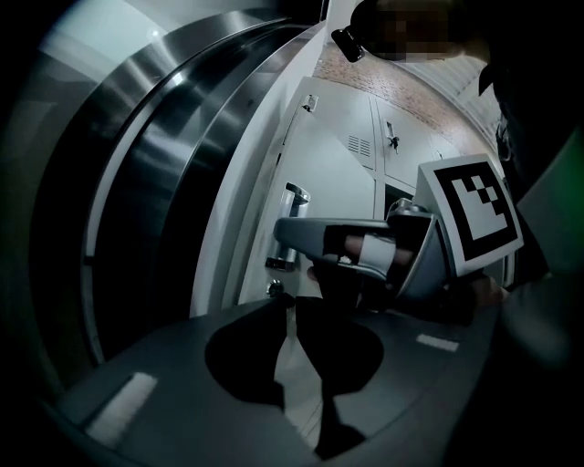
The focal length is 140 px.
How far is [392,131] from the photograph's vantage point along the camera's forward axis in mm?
387

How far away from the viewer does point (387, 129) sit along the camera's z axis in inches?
15.17

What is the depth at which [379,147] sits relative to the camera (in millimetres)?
365

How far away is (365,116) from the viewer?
1.278 ft

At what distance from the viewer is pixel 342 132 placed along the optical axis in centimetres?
36.4

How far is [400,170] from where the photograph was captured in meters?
0.360

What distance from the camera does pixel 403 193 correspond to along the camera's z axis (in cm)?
35.9

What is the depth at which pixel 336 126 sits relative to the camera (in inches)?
14.47

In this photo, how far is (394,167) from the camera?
36.0cm
